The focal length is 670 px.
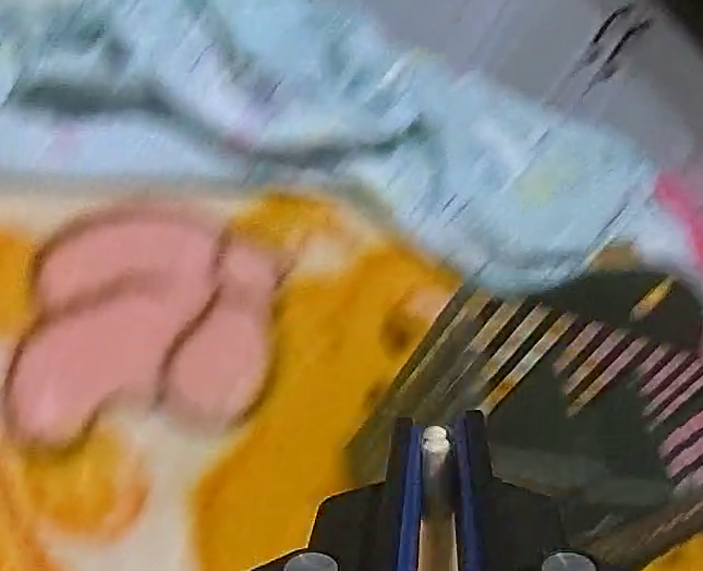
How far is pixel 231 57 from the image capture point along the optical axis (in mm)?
468

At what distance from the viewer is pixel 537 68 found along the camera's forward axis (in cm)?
126.6

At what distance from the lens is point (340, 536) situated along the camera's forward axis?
9.1 cm

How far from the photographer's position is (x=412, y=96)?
0.52 metres

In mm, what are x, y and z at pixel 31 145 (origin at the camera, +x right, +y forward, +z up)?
(-195, 367, 83)

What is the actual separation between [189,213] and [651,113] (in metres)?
0.80

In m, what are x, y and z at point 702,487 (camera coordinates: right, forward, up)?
(0.153, 0.259, -0.091)

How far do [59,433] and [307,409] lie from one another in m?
0.13

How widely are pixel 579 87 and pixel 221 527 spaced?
1.07 metres

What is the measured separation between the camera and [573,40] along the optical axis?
3.824 feet

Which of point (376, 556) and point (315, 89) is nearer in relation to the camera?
point (376, 556)

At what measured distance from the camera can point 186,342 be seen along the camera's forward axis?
13.28 inches

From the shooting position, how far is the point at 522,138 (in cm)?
60.3

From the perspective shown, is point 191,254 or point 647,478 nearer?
point 647,478

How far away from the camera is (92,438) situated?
28.2 centimetres

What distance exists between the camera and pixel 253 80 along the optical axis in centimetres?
45.5

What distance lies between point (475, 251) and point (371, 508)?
1.239 ft

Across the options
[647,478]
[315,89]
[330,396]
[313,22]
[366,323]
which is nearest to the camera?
[647,478]

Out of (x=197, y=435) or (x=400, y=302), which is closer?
(x=197, y=435)

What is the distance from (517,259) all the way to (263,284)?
0.20 metres

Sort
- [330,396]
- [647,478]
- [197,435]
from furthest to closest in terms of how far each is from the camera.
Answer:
1. [330,396]
2. [197,435]
3. [647,478]

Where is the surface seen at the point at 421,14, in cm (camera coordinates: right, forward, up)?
(14.8, 143.4, 61.5)

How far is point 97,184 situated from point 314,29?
0.23 metres
